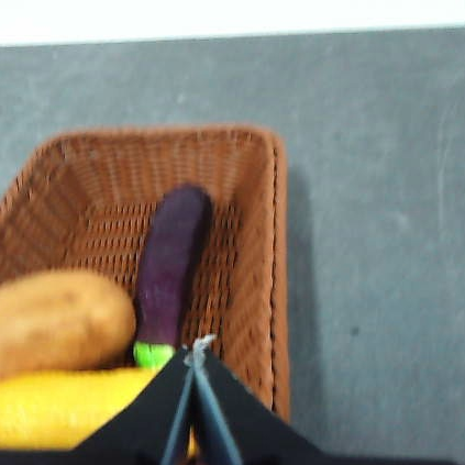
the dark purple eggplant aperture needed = 3.7 cm
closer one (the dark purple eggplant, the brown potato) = the brown potato
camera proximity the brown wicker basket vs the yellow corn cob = the yellow corn cob
